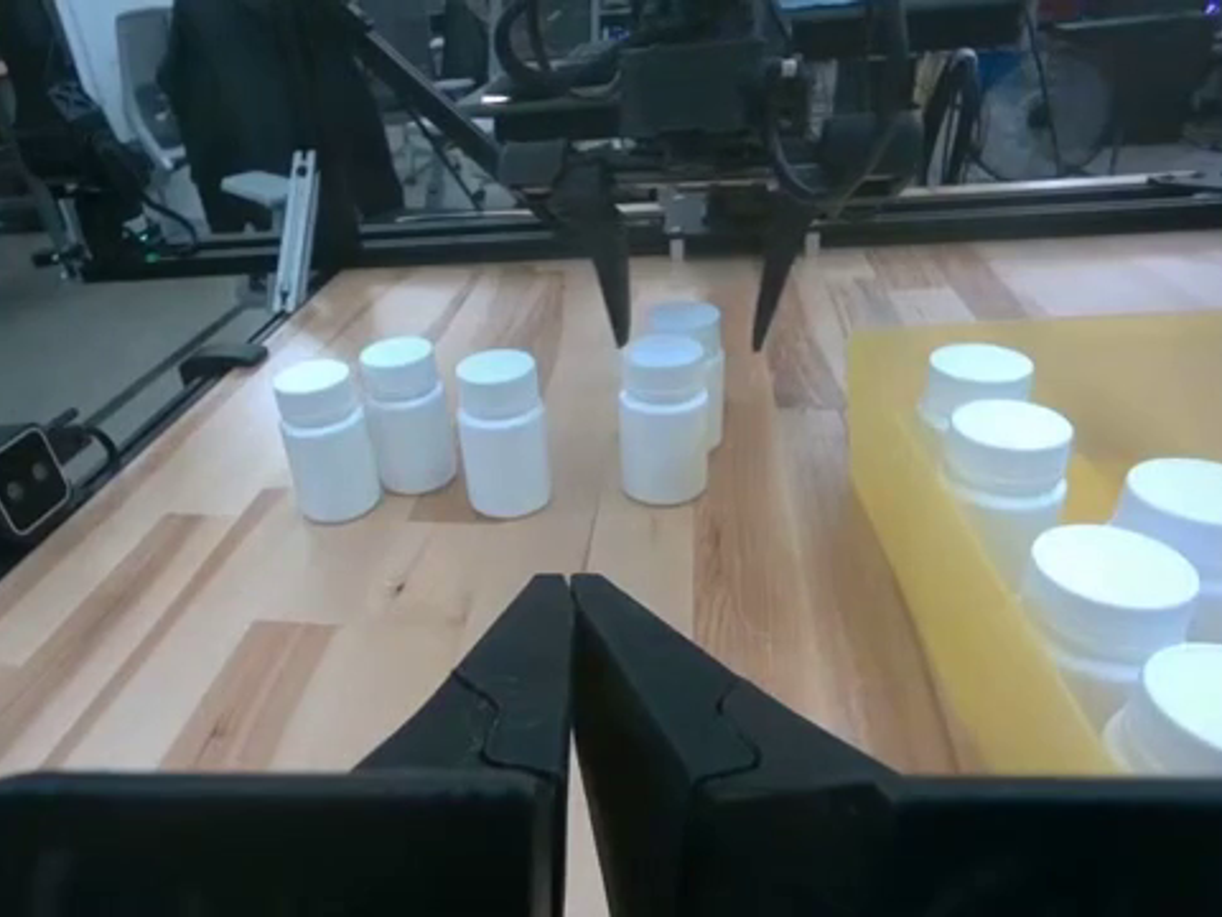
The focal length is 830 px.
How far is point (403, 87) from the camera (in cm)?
70.0
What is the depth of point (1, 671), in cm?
33.1
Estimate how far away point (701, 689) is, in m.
0.073
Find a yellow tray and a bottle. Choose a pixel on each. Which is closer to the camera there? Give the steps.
Yellow tray: pixel (1167, 383), depth ≈ 35.1 cm
Bottle: pixel (337, 492), depth ≈ 39.2 cm
Comparison: 35.1 < 39.2
Closer to the camera: yellow tray
